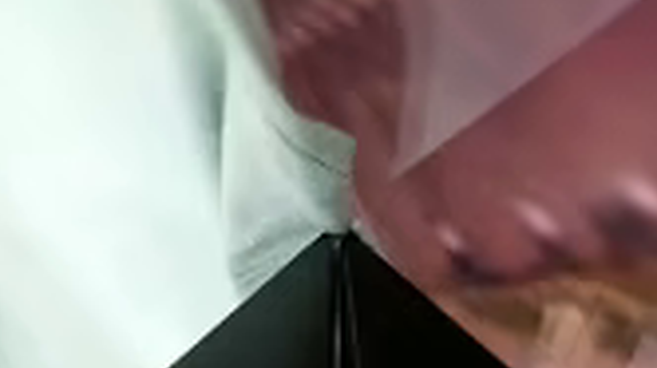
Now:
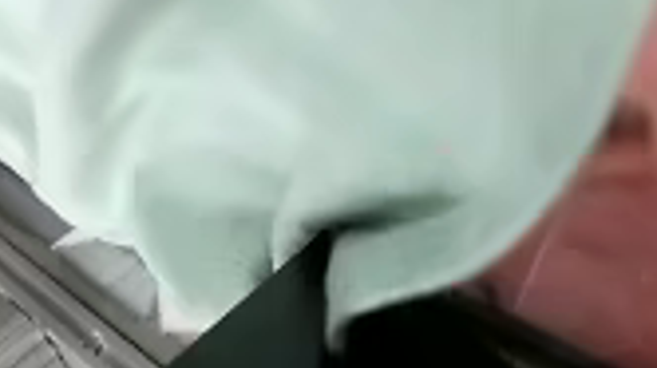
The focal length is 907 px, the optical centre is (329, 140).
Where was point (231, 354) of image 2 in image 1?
on the gripper
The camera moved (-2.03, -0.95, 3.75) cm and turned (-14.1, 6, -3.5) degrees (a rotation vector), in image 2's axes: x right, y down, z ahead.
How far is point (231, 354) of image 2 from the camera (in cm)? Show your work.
Same point in image 1: it moves with the camera, so can't triangulate
Depth ≈ 13.6 cm
